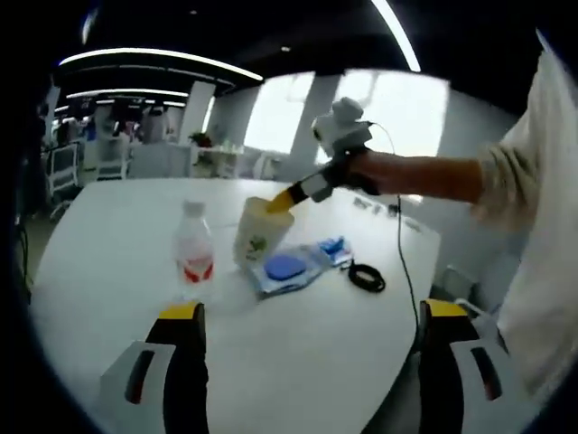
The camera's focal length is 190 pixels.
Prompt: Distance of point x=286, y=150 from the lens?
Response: About 3.38 m

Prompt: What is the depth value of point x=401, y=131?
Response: About 2.10 m

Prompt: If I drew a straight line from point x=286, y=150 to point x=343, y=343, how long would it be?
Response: About 3.50 m

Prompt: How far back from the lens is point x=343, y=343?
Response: About 0.27 m

